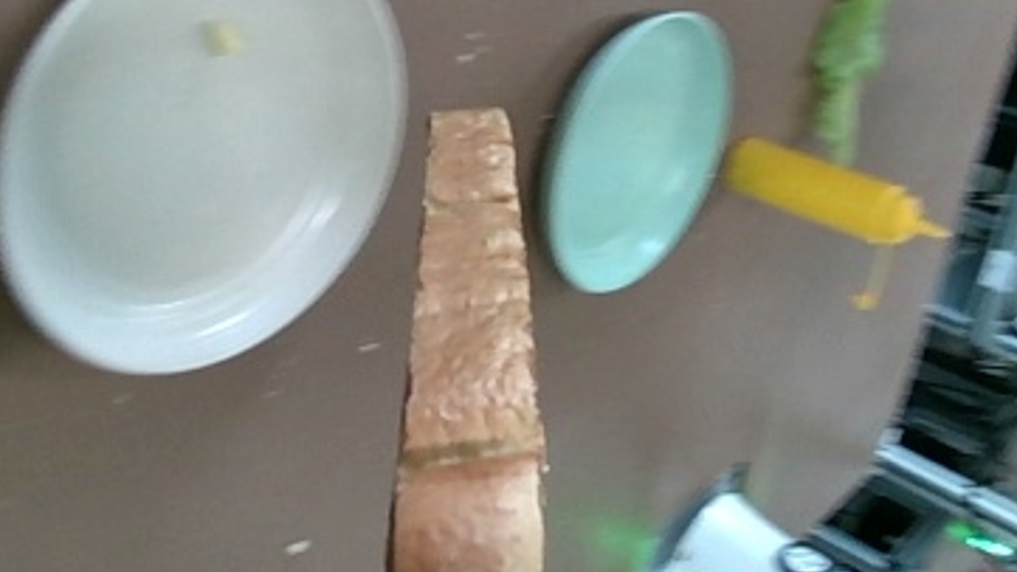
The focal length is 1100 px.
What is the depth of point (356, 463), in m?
0.65
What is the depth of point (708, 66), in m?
0.78
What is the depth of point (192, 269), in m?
0.49
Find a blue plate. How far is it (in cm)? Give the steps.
Position in the image: (646, 119)
Endpoints: (588, 292), (682, 11)
Span in the image = √((682 − 588)² + (292 − 11)²) = 296 px
Actual span ≈ 20.1 cm
Distance from the camera = focal length × actual span / span in the image = 1100 × 20.1 / 296 = 74.7 cm
